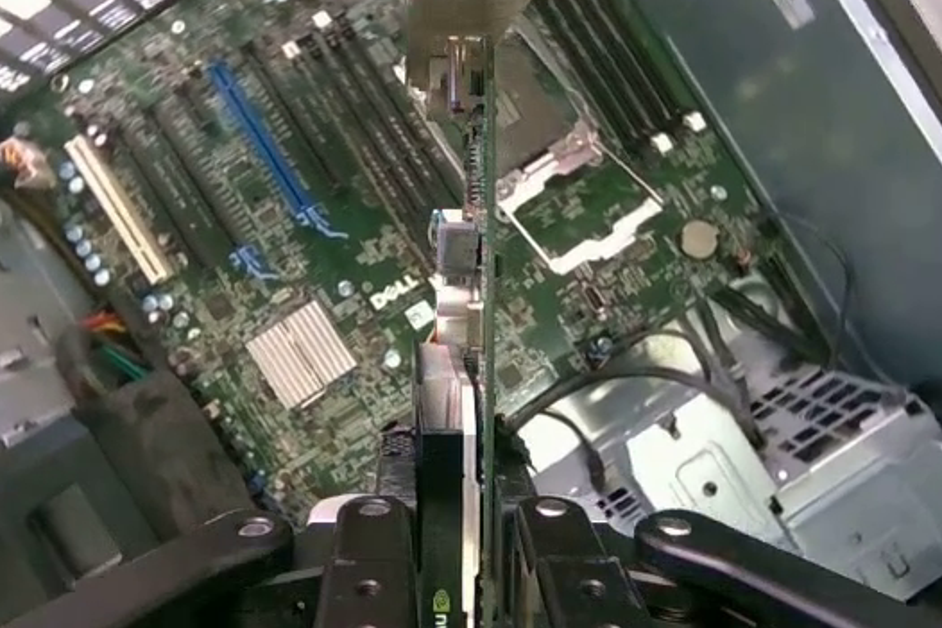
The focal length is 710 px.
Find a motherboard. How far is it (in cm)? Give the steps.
Location: (253, 170)
Opposite edges: (127, 300), (632, 8)
Size in pixels = sqrt((632 - 127)^2 + (300 - 8)^2) = 583 px
Physical size: about 31.0 cm
Distance from the camera = focal length * physical size / size in pixels = 710 * 31.0 / 583 = 37.8 cm
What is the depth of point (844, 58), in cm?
24.6
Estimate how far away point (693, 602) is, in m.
0.094
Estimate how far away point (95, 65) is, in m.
0.375
